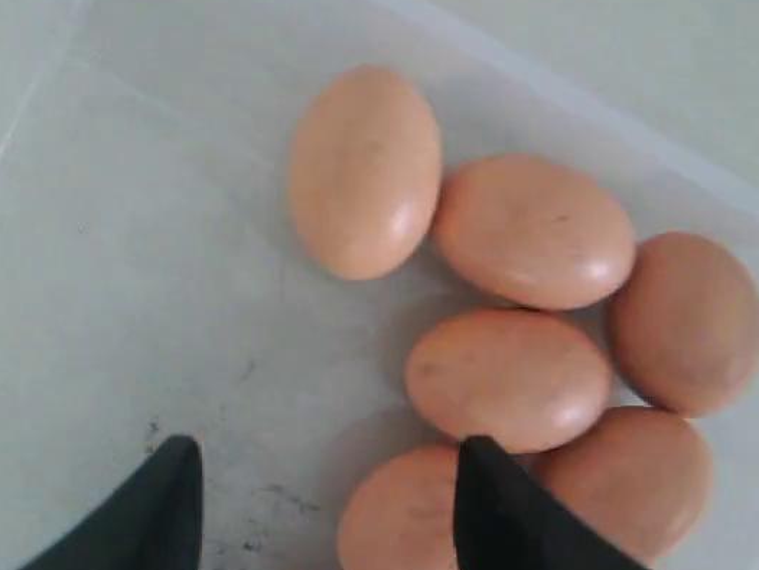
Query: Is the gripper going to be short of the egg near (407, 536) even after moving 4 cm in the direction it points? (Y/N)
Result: Y
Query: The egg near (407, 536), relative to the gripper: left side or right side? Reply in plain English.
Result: Relative to the gripper, the egg near (407, 536) is on the right.
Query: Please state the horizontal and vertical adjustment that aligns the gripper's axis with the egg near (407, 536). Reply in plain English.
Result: The in-plane displacement from the gripper axis to the egg near (407, 536) amounts to 1.9 cm right and 5.4 cm down.
